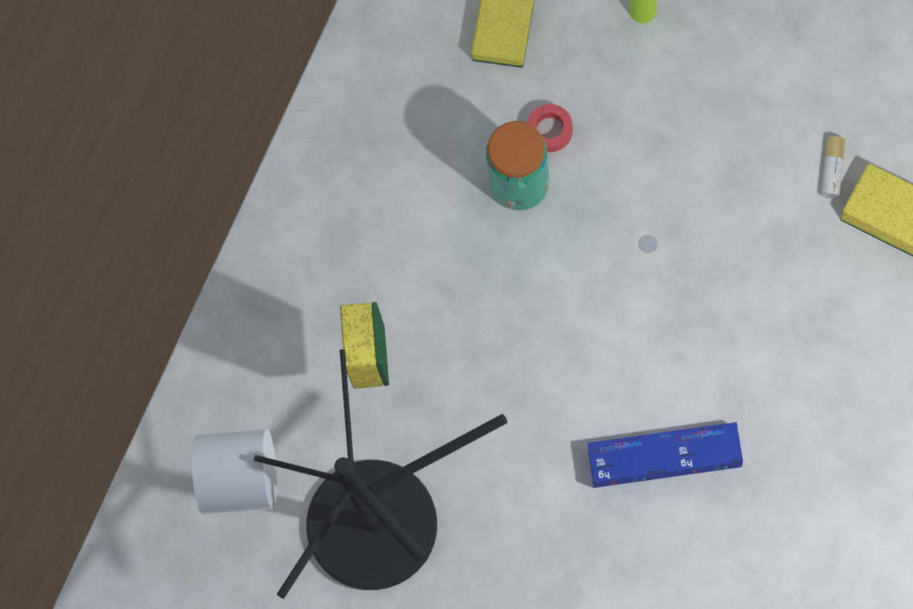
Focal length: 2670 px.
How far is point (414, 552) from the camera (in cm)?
268.1
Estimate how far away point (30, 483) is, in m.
3.795
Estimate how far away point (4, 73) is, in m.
3.954
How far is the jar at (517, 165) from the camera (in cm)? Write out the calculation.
Actual size ~ 6.7 cm
Opposite edges: (488, 167), (547, 163)
Apparent size = sqrt((547 - 488)**2 + (167 - 163)**2) = 59 px
Depth = focal length * actual size / apparent size = 2670 * 6.7 / 59 = 303.2 cm
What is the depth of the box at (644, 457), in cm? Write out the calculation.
Actual size ~ 17.0 cm
Opposite edges: (590, 465), (739, 444)
Apparent size = sqrt((739 - 590)**2 + (465 - 444)**2) = 150 px
Depth = focal length * actual size / apparent size = 2670 * 17.0 / 150 = 302.6 cm
